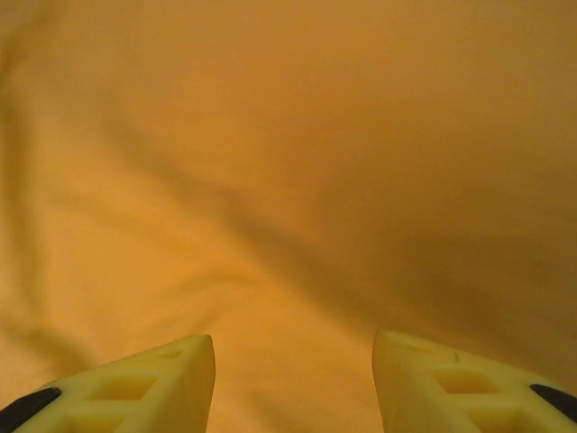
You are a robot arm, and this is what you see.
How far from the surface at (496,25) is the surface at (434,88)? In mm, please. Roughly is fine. 35
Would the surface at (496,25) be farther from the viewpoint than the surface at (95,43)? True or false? false
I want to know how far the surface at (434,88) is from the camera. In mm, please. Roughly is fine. 146
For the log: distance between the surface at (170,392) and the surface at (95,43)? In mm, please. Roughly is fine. 222
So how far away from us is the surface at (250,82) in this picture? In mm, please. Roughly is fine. 175
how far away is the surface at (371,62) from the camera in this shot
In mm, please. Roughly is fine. 157
